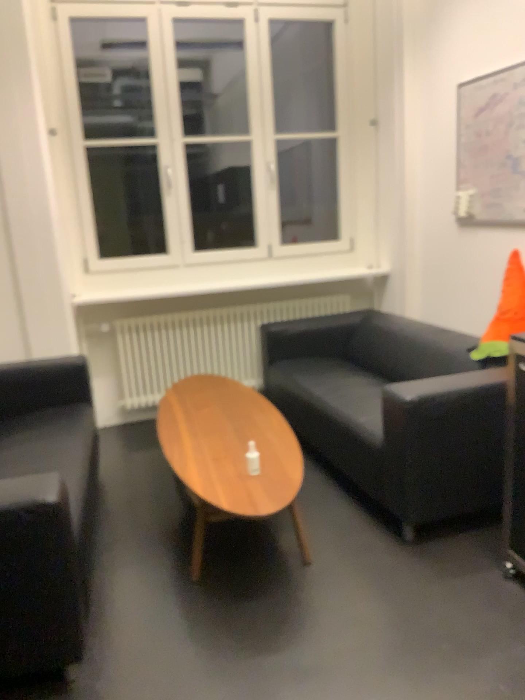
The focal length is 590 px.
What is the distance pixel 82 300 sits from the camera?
11.9ft

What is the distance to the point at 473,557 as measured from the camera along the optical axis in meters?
2.28

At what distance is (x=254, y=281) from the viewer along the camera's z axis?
4016 millimetres

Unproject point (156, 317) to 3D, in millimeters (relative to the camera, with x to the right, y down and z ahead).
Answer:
(-692, -165, 3877)

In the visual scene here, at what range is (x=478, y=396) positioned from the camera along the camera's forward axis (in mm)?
2326

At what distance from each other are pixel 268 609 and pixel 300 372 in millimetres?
1704

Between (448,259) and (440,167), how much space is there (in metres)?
0.52

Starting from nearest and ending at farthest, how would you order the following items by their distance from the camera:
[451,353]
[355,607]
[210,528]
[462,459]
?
[355,607] < [462,459] < [210,528] < [451,353]

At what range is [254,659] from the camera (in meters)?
1.84

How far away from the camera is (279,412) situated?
352 cm

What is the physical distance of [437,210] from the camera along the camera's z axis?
11.1 ft

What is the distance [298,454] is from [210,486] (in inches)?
15.6

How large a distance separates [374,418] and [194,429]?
0.82 m

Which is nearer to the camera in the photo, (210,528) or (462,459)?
(462,459)

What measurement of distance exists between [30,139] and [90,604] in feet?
7.68

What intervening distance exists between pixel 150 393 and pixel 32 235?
1289 millimetres

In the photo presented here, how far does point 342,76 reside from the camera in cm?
415

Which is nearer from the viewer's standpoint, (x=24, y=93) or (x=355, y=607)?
(x=355, y=607)

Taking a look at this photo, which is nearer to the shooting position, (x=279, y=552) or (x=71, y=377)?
(x=279, y=552)

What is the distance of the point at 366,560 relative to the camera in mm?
2305

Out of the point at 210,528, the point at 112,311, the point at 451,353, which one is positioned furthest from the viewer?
the point at 112,311

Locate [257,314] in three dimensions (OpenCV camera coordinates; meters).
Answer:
(-0.03, -0.19, 4.06)

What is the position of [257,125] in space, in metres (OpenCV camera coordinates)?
(-0.03, -1.44, 3.94)
